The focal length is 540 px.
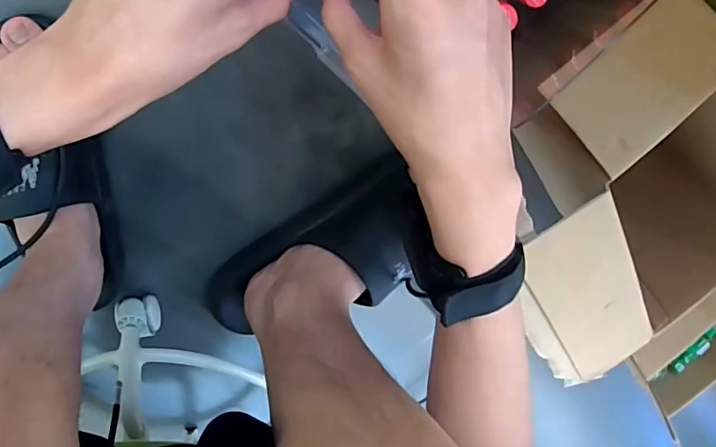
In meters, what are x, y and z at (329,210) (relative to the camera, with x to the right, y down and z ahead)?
(-0.026, -0.012, 0.496)

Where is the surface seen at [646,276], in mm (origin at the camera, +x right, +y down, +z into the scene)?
(275, 47, 460)

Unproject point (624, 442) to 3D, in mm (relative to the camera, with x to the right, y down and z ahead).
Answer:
(1253, 964, 2111)

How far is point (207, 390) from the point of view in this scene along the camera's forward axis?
0.734 metres

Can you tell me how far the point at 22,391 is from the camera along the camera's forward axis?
0.195m

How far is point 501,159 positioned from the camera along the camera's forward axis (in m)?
0.276

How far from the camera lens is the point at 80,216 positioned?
369 millimetres

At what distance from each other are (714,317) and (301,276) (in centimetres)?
43.6

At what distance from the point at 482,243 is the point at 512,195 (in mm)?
33

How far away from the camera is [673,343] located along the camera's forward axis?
0.489 meters

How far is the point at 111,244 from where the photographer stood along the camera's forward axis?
0.453 meters

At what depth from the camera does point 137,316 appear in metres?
0.503

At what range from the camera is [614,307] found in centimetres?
40.4

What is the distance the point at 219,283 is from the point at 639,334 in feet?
1.340

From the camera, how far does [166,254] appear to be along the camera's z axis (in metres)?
0.521
